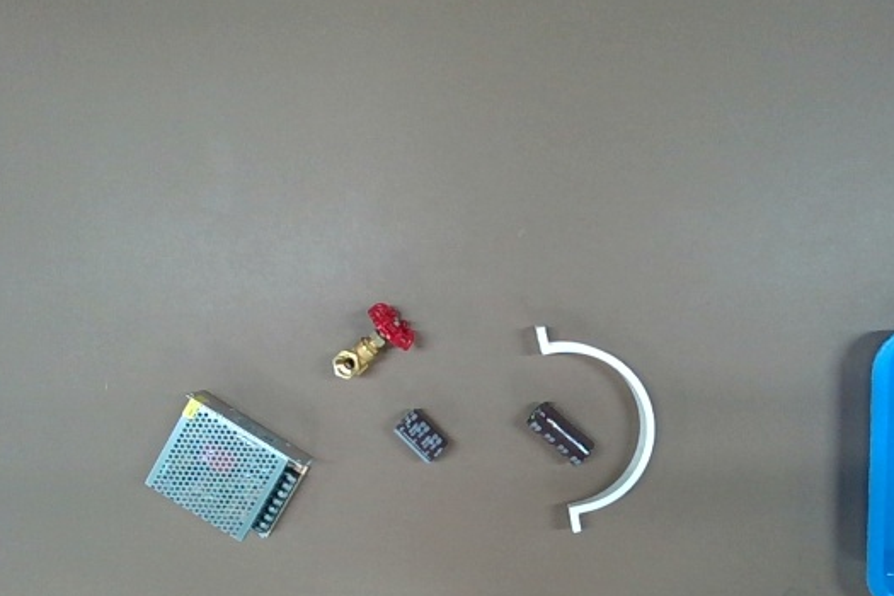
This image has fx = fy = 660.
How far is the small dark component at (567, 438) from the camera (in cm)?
60.5
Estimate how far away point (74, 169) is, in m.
0.634
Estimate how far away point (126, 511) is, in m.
0.676
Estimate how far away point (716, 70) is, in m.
0.587
